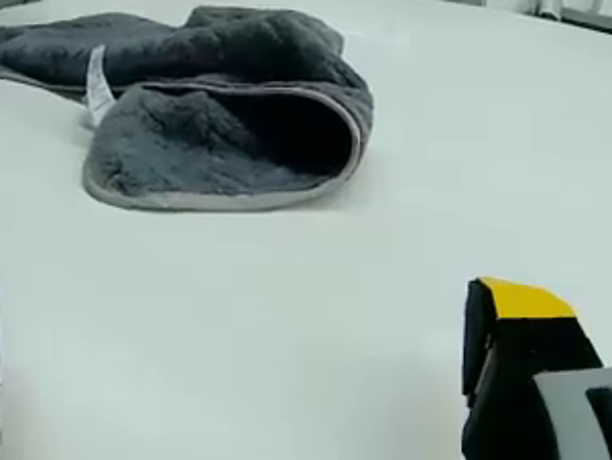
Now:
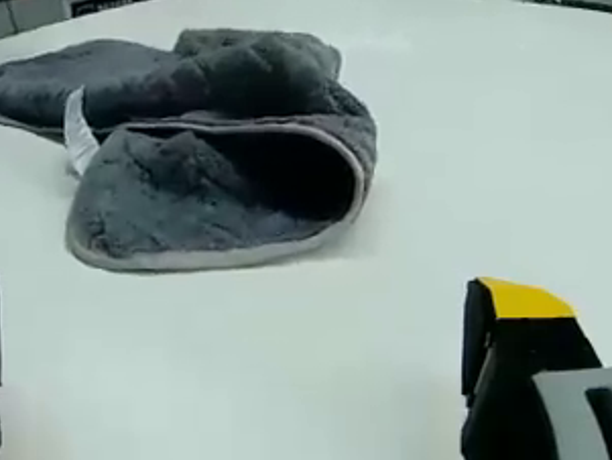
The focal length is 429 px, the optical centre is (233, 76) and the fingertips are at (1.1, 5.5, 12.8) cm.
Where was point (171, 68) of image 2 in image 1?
[188, 34]
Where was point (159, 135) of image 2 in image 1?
[173, 93]
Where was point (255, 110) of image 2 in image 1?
[265, 75]
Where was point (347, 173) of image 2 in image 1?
[346, 134]
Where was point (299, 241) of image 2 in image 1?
[300, 191]
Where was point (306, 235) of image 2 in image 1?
[306, 186]
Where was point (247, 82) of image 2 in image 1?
[259, 50]
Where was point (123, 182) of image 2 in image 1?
[138, 131]
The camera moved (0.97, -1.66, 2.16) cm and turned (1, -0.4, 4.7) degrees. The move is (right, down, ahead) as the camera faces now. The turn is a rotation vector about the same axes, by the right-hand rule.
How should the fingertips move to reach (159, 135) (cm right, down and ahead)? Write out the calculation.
Same point in image 1: (173, 93)
Lens distortion: small
With the camera's turn undone = (173, 93) rotated by (-1, 0.4, -4.7) degrees = (178, 105)
Parallax in y = 105 - 135 = -30 px
Pixels from centre = 105 - 76 = 29 px
Depth = (focal length · move down - pixels from centre · move ahead) / parallax = (429 · (-1.66) - 29 · 2.16) / (-30) = (-712.14 - 62.64) / (-30) = -774.78 / (-30) = 25.8 cm
Right of the camera = (x - centre x) · depth / focal length = (159 - 233) · 25.8 / 429 = -4.5 cm
Down from the camera = (y - centre y) · depth / focal length = (135 - 76) · 25.8 / 429 = 3.5 cm
From the fingertips = (right, down, depth) - fingertips = (-4.5, 3.5, 25.8) - (1.1, 5.5, 12.8) = (-5.6, -2.0, 13.0) cm
Would the fingertips close on that exact spot? no
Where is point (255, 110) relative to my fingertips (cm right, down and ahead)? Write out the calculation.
Same point in image 1: (265, 75)
Lens distortion: small
With the camera's turn undone = (265, 75) rotated by (-1, 0.4, -4.7) degrees = (268, 80)
Parallax in y = 80 - 110 = -30 px
Pixels from centre = 80 - 76 = 4 px
Depth = (focal length · move down - pixels from centre · move ahead) / parallax = (429 · (-1.66) - 4 · 2.16) / (-30) = (-712.14 - 8.64) / (-30) = -720.78 / (-30) = 24.0 cm
Right of the camera = (x - centre x) · depth / focal length = (255 - 233) · 24.0 / 429 = 1.2 cm
Down from the camera = (y - centre y) · depth / focal length = (110 - 76) · 24.0 / 429 = 1.9 cm
From the fingertips = (right, down, depth) - fingertips = (1.2, 1.9, 24.0) - (1.1, 5.5, 12.8) = (0.1, -3.6, 11.2) cm
Would the fingertips close on that exact spot? no
